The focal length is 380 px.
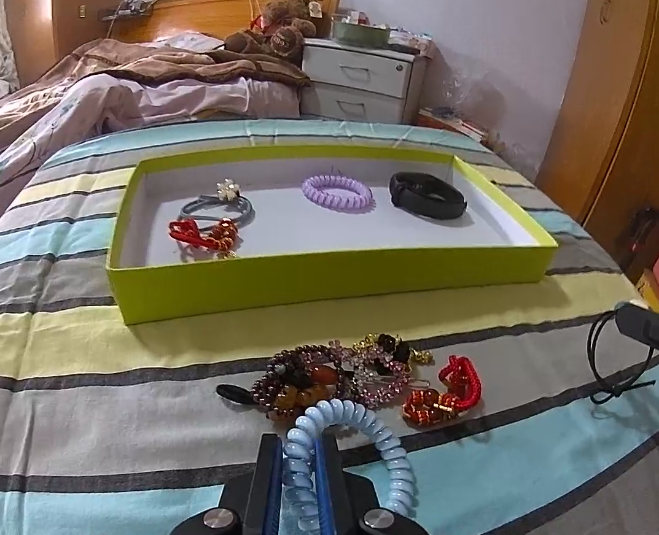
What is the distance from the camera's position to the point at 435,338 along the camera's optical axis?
191 millimetres

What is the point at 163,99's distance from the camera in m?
0.855

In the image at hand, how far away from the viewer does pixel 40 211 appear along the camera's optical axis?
24.9cm

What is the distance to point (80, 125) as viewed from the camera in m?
0.587

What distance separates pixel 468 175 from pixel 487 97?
1472 mm

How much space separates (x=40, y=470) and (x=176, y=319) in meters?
0.099

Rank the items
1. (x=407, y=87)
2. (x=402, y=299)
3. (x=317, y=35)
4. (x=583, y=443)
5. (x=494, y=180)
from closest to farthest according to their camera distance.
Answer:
(x=583, y=443) < (x=402, y=299) < (x=494, y=180) < (x=407, y=87) < (x=317, y=35)

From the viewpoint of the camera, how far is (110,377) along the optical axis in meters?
0.144

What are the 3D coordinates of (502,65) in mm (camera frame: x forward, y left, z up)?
(1375, -756, 932)

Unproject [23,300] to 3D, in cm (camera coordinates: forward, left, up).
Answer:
(16.7, 17.7, -0.9)

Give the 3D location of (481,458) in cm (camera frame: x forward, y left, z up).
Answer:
(13.7, -6.7, -7.8)

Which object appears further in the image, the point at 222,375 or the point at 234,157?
the point at 234,157

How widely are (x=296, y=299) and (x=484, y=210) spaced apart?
0.671 feet

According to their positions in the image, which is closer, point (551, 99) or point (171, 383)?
point (171, 383)

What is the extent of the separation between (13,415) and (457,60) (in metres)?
1.809

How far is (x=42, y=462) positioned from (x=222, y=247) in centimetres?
15.1

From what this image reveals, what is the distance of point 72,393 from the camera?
0.133 meters

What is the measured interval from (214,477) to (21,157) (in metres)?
0.652

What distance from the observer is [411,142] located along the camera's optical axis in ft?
1.488

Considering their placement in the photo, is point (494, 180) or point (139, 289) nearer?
point (139, 289)

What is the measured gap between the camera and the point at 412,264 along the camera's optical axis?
19.9cm

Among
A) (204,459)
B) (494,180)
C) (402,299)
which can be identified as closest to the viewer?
(204,459)

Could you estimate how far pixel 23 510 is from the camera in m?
0.085
